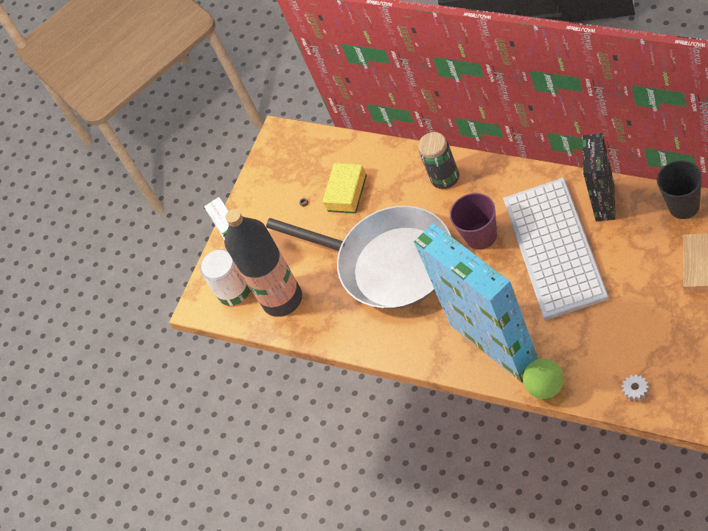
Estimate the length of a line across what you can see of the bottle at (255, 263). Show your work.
Physical size ≈ 8.5 cm
Edges: (241, 272), (279, 250)
Apparent size = sqrt((279 - 241)^2 + (272 - 250)^2) = 44 px
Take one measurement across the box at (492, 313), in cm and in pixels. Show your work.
Physical size ≈ 27.7 cm
Edges: (419, 254), (533, 346)
Apparent size = sqrt((533 - 419)^2 + (346 - 254)^2) = 146 px
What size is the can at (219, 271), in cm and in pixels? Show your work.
Physical size ≈ 12.3 cm
Edges: (208, 253), (239, 302)
Apparent size = sqrt((239 - 208)^2 + (302 - 253)^2) = 58 px
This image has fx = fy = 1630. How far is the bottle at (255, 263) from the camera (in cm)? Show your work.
Depth = focal length * physical size / apparent size = 1630 * 8.5 / 44 = 314.9 cm
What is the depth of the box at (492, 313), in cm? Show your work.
Depth = focal length * physical size / apparent size = 1630 * 27.7 / 146 = 309.3 cm
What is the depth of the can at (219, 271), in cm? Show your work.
Depth = focal length * physical size / apparent size = 1630 * 12.3 / 58 = 345.7 cm
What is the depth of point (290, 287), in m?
3.270
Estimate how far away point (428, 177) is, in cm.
340.5
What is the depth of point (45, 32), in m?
4.475
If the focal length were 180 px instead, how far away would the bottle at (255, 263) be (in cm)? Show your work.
Depth = focal length * physical size / apparent size = 180 * 8.5 / 44 = 34.8 cm
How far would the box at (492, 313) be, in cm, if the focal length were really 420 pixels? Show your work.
Depth = focal length * physical size / apparent size = 420 * 27.7 / 146 = 79.7 cm
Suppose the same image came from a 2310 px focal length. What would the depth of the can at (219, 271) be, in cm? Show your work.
Depth = focal length * physical size / apparent size = 2310 * 12.3 / 58 = 489.9 cm
